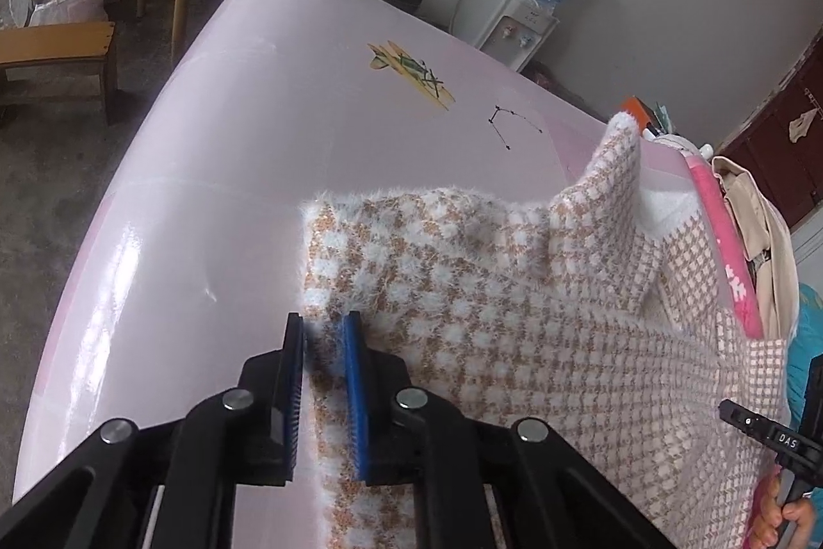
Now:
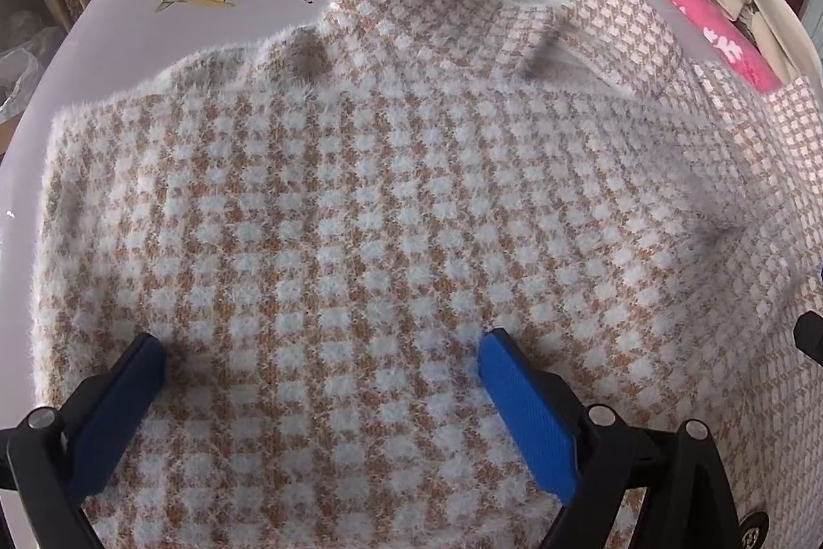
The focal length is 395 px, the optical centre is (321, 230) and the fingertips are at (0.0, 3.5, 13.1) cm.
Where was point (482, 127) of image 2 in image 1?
[627, 357]
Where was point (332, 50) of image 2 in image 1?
[553, 244]
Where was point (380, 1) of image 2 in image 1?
[596, 217]
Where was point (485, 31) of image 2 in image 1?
[628, 259]
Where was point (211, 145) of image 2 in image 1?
[507, 341]
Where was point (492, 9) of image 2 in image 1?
[632, 234]
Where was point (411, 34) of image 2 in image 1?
[601, 254]
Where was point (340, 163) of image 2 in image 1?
[566, 371]
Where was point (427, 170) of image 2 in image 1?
[600, 387]
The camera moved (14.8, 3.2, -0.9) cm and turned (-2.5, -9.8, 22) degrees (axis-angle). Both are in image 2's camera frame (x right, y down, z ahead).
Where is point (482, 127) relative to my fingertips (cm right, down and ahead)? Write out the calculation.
Match in image 1: (627, 357)
Lens distortion: too large to triangulate
Depth by eye ≈ 14.2 cm
Right of the camera ≈ 6.3 cm
Down from the camera ≈ -4.0 cm
From the fingertips = (right, down, depth) − fingertips = (6.3, -4.0, 14.2) − (0.0, 3.5, 13.1) = (6.3, -7.5, 1.1) cm
If I closed now, would that point be between the fingertips? no
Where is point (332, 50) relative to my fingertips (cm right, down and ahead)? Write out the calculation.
Match in image 1: (553, 244)
Lens distortion: too large to triangulate
Depth by eye ≈ 17.8 cm
Right of the camera ≈ 0.5 cm
Down from the camera ≈ -8.7 cm
From the fingertips = (right, down, depth) − fingertips = (0.5, -8.7, 17.8) − (0.0, 3.5, 13.1) = (0.5, -12.2, 4.7) cm
If I closed now, would that point be between the fingertips? no
